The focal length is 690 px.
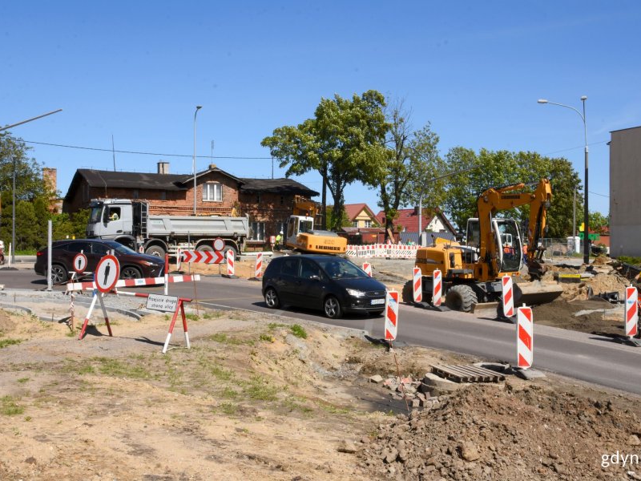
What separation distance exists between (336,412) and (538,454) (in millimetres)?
2769

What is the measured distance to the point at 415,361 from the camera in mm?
11956

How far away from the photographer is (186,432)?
6.53 meters

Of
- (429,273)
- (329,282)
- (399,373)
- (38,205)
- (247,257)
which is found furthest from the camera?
(38,205)

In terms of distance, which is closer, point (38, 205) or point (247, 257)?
point (247, 257)

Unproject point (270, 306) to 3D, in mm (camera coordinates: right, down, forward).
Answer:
(-1348, 1781, 18591)

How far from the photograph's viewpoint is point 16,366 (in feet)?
30.6

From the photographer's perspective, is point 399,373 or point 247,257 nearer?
point 399,373

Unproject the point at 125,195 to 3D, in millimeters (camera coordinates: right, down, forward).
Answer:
(-15112, -3508, 53667)

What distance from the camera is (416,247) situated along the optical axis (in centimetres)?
5166

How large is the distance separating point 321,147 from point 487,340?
4304 cm

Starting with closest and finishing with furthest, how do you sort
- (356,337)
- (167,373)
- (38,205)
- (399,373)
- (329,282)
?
1. (167,373)
2. (399,373)
3. (356,337)
4. (329,282)
5. (38,205)

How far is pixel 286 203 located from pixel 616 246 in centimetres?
2736

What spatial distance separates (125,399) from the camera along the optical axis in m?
7.75

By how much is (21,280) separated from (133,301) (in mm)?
11193

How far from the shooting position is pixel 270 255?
4413cm

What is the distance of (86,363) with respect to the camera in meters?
9.77

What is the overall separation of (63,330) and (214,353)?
11.6ft

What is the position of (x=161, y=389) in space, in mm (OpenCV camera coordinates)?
(-1964, 1836, 8546)

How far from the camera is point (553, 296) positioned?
63.3ft

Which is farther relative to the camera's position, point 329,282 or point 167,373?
point 329,282

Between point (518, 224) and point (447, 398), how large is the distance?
1325 cm

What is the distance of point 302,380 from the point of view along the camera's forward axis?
1082cm
